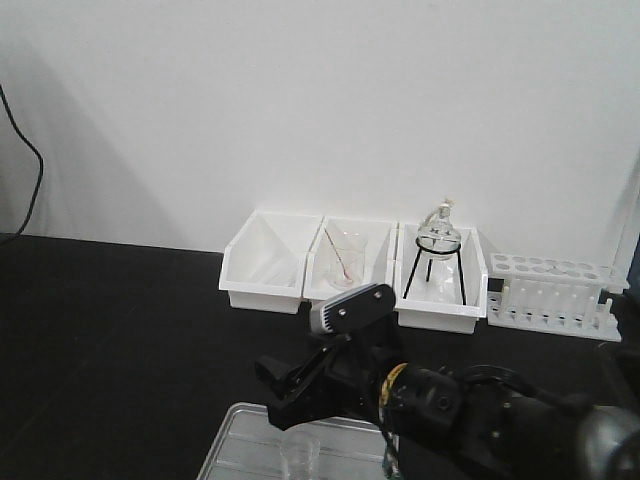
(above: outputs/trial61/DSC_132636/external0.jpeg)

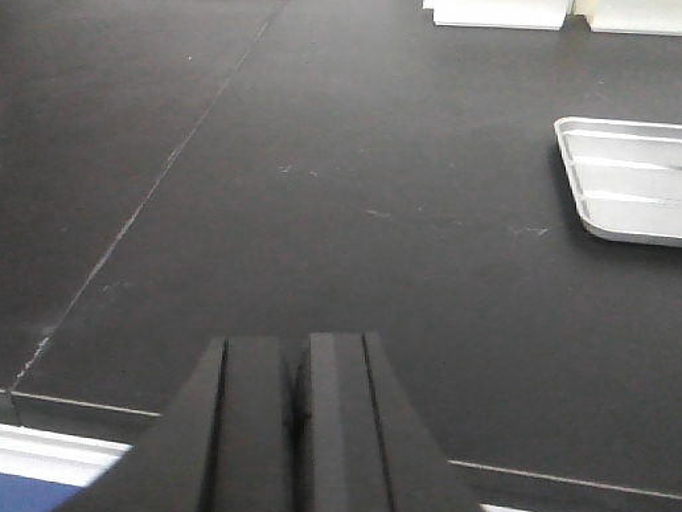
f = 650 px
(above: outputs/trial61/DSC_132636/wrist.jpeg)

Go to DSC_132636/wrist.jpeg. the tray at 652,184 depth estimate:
44.0 centimetres
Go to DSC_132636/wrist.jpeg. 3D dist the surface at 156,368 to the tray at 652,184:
33.2 centimetres
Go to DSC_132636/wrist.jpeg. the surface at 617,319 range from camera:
34.4 centimetres
